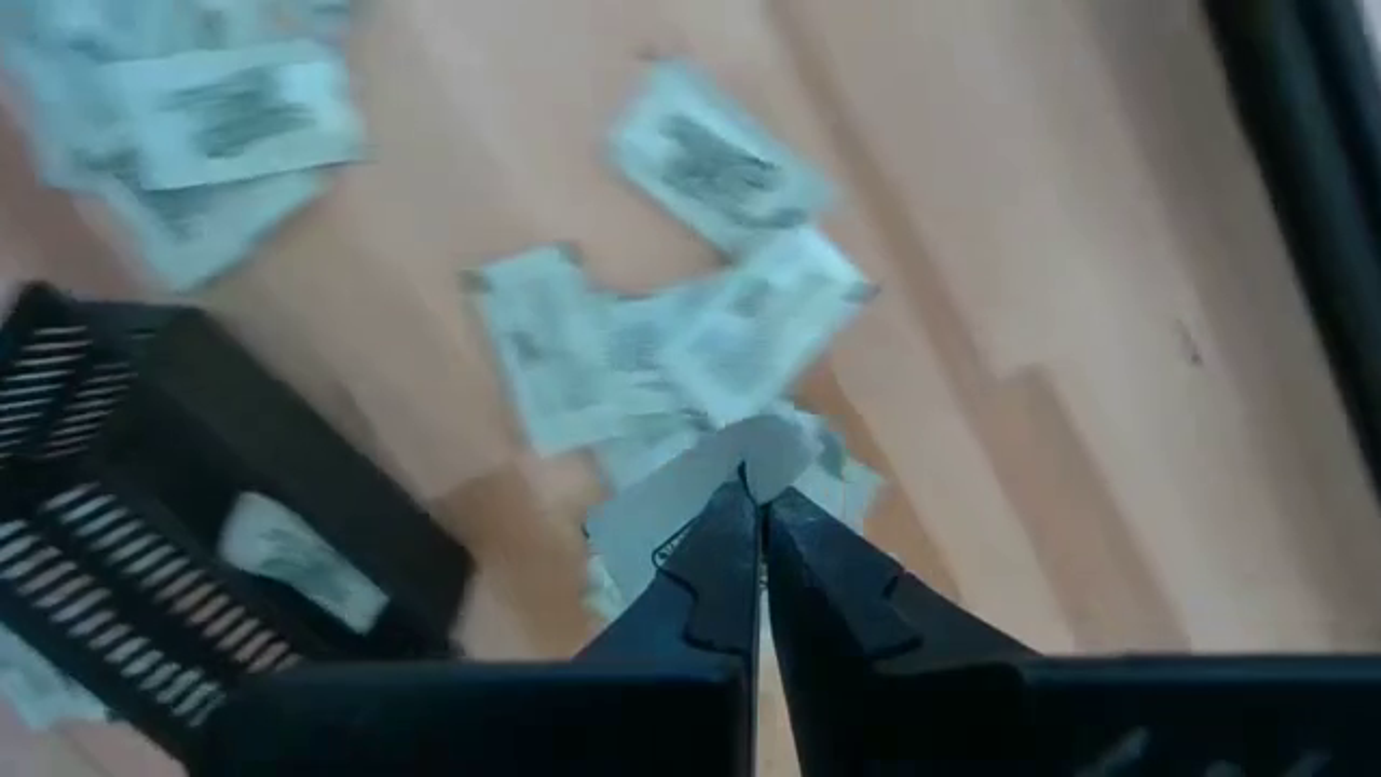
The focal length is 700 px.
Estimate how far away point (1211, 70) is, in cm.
18.0
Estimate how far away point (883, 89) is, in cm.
19.0
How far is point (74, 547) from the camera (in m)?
0.24
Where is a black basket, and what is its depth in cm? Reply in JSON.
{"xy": [108, 519], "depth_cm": 25.1}
